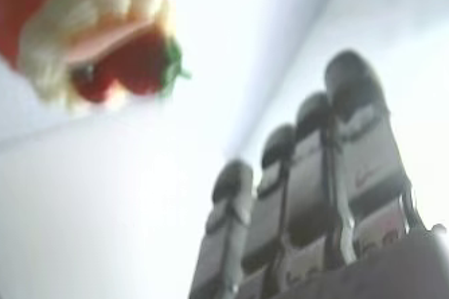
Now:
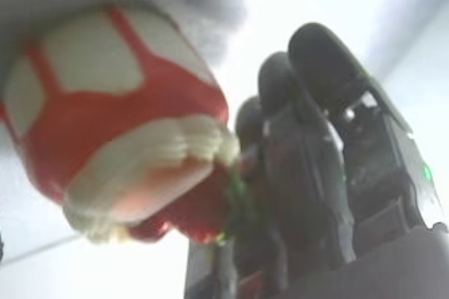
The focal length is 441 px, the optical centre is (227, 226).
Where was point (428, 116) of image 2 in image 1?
[375, 22]
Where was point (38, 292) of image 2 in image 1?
[2, 185]
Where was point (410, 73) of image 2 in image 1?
out of view
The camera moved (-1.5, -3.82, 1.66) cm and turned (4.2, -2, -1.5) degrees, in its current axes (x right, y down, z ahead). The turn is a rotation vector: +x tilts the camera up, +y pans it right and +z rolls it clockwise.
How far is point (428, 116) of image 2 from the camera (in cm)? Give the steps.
Same point in image 1: (375, 22)
Lens distortion: small
Corrected for the turn = (375, 22) rotated by (-4.2, 2, 1.5) degrees = (392, 62)
Shift in y = 62 - 116 = -54 px
Pixels from centre = 62 - 226 = -164 px
Depth = (focal length * move down - pixels from centre * move ahead) / shift = (441 * (-3.82) - (-164) * 1.66) / (-54) = (-1684.62 - (-272.24)) / (-54) = -1412.38 / (-54) = 26.2 cm
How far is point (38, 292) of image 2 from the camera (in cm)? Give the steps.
Same point in image 1: (2, 185)
Lens distortion: small
Corrected for the turn = (2, 185) rotated by (-4.2, 2, 1.5) degrees = (23, 212)
Shift in y = 212 - 292 = -80 px
Pixels from centre = 212 - 226 = -14 px
Depth = (focal length * move down - pixels from centre * move ahead) / shift = (441 * (-3.82) - (-14) * 1.66) / (-80) = (-1684.62 - (-23.24)) / (-80) = -1661.38 / (-80) = 20.8 cm
